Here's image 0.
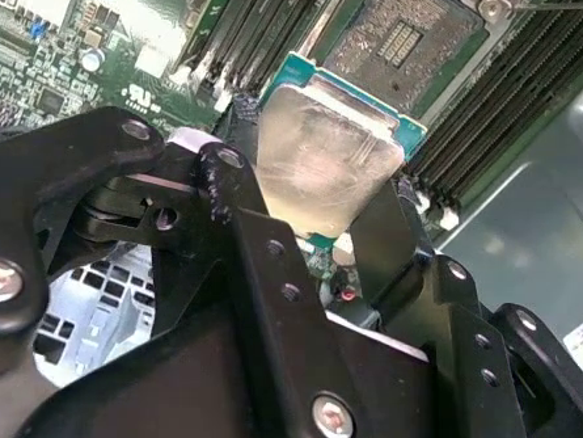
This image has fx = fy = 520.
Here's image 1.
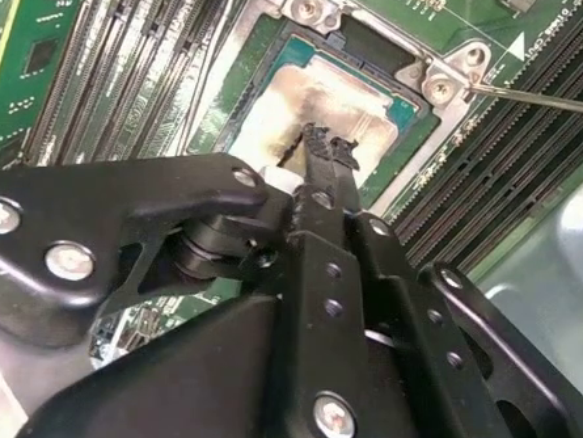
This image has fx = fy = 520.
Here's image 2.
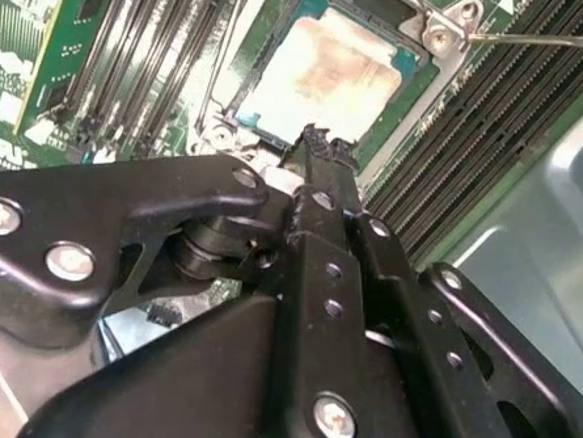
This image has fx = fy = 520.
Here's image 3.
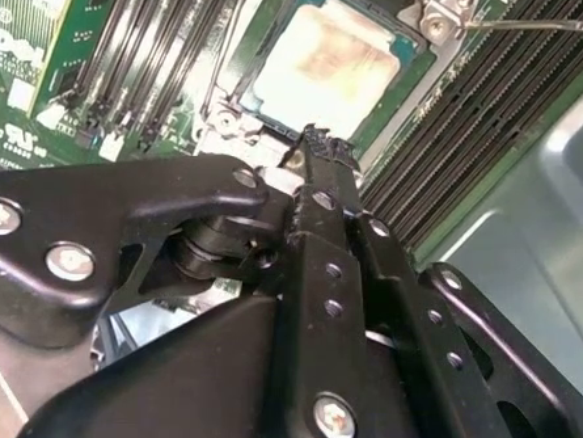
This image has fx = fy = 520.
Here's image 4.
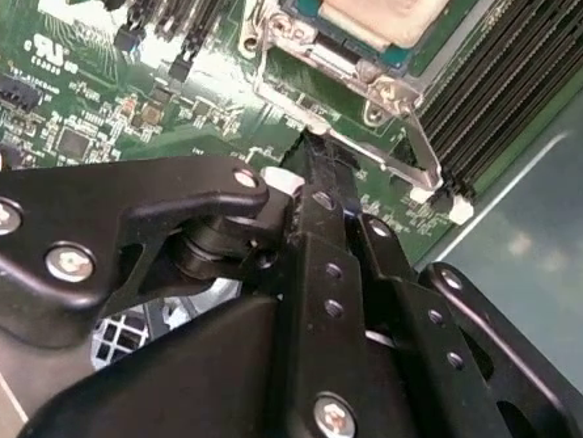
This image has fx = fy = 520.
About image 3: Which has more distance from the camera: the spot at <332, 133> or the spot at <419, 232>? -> the spot at <419, 232>
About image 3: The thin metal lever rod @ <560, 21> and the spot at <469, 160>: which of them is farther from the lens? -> the spot at <469, 160>
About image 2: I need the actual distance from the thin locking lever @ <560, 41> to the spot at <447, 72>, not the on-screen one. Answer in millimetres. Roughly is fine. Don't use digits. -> thirty-seven millimetres
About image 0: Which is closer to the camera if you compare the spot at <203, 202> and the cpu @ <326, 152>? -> the spot at <203, 202>
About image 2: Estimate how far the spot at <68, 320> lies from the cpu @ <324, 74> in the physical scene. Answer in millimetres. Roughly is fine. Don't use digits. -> one hundred thirty-three millimetres
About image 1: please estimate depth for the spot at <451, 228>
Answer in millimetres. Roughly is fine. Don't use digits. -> one hundred eighty-eight millimetres
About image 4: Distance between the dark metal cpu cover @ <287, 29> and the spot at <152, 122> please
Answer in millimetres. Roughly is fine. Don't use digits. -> sixty-six millimetres
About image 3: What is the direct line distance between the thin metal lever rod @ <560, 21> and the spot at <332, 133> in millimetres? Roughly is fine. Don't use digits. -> eighty-eight millimetres
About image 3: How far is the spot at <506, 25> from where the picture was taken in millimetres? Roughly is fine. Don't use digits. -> one hundred eighty millimetres
